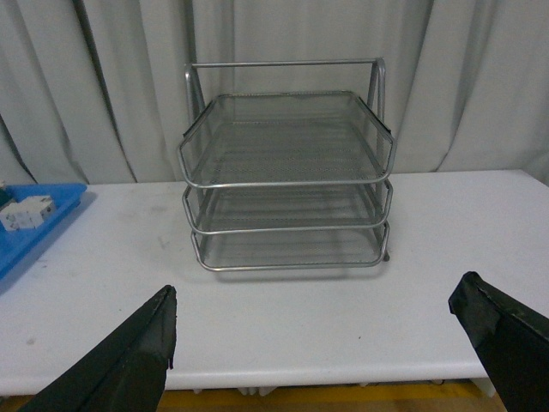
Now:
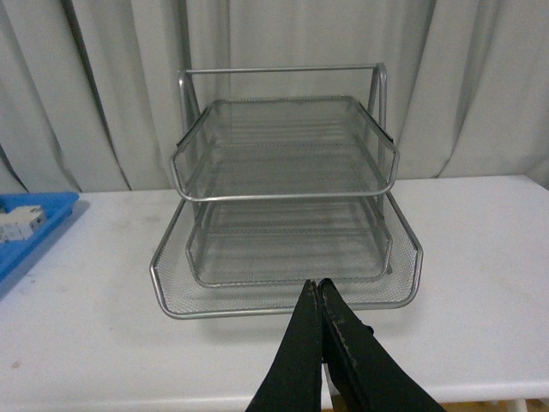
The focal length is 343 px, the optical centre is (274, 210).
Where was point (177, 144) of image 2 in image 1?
[184, 134]
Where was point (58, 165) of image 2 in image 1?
[67, 157]
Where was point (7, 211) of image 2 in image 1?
[17, 201]
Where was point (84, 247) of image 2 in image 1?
[92, 235]
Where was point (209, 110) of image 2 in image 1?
[214, 103]
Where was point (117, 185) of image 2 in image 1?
[123, 177]
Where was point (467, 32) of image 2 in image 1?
[465, 28]
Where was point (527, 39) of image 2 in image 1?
[522, 36]
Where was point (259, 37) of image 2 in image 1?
[262, 33]
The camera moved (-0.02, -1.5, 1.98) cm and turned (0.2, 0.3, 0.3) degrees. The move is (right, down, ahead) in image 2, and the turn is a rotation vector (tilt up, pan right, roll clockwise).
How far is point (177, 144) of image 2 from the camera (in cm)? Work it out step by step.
Match in image 1: (184, 134)
Lens distortion: small
Corrected for the turn = (184, 134) rotated by (-0.2, -0.3, -0.3) degrees = (182, 136)
Parallax in y = 136 - 144 = -8 px, too small to triangulate
Depth by eye: about 43.0 cm
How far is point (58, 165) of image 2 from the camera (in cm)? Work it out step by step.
Match in image 1: (67, 157)
Lens distortion: small
Corrected for the turn = (67, 157) rotated by (-0.2, -0.3, -0.3) degrees = (64, 159)
Parallax in x = 64 - 58 = 6 px, too small to triangulate
Depth by eye: about 71.2 cm
